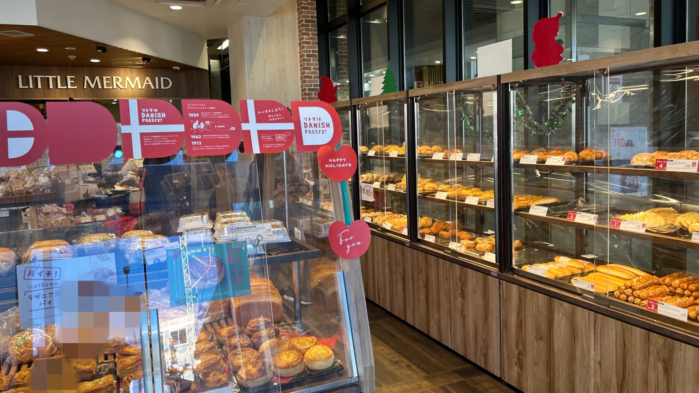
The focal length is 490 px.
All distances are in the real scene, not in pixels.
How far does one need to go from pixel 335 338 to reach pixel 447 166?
2.43 metres

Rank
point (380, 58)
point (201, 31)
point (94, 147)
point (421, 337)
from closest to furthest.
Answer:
point (94, 147), point (421, 337), point (380, 58), point (201, 31)

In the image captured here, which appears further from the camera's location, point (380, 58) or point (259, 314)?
point (380, 58)

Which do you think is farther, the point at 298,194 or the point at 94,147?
the point at 298,194

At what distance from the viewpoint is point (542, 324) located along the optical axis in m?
2.95

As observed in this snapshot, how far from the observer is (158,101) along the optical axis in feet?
5.52

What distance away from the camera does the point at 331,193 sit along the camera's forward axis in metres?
2.05

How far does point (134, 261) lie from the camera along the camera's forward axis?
5.68 ft

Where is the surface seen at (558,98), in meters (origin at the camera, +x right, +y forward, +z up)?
(1.28, 3.02, 0.60)

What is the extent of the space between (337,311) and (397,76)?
164 inches

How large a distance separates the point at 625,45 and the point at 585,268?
146 cm

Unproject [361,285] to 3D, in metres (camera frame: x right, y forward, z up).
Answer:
(0.05, 2.00, -0.36)

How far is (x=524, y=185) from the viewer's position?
10.7 feet

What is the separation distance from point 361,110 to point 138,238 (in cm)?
370

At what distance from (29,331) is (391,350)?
284cm

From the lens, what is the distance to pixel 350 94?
21.9 feet

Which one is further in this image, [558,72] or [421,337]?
[421,337]

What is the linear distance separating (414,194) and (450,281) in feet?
2.91

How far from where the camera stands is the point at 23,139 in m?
1.52

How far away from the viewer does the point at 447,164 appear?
13.3 ft

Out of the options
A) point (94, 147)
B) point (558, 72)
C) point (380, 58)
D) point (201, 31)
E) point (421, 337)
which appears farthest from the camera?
point (201, 31)

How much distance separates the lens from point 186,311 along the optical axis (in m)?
1.78

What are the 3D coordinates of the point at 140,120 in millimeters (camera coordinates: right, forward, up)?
(-709, 1666, 257)
